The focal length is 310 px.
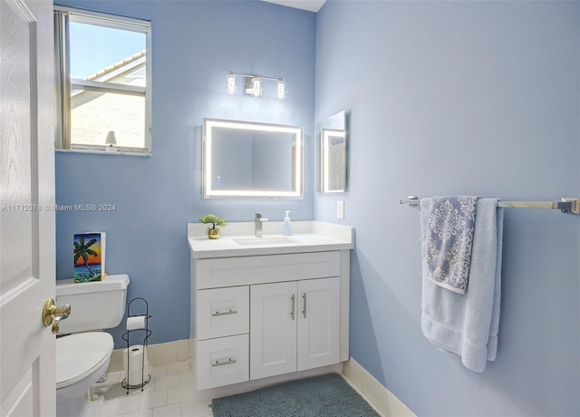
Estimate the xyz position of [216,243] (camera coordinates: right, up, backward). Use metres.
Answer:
(-0.46, -0.22, -1.95)

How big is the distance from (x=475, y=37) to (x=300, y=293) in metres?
1.50

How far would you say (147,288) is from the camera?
7.05ft

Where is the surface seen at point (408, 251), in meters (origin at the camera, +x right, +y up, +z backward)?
(0.58, -0.21, -1.54)

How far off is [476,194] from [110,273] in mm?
2131

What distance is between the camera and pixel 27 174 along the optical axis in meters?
0.69

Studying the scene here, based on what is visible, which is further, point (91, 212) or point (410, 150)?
point (91, 212)

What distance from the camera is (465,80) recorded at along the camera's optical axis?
1.25m

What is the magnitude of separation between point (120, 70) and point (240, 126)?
2.85 feet

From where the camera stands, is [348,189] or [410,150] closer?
[410,150]

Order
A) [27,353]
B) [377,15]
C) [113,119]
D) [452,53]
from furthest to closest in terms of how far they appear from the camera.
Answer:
[113,119]
[377,15]
[452,53]
[27,353]

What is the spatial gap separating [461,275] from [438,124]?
26.0 inches

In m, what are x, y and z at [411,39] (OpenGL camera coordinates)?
(0.59, 0.82, -1.53)

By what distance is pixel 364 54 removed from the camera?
1.89 meters

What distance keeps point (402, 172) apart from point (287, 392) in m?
1.43

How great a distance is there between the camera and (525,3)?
1.03 metres

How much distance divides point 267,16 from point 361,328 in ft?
7.64

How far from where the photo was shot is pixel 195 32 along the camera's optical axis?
2.20 meters

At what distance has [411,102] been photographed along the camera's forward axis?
153 centimetres

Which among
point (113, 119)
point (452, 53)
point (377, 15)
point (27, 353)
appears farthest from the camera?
point (113, 119)

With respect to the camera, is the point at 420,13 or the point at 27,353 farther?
the point at 420,13

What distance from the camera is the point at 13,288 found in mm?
621

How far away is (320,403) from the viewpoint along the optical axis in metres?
1.76
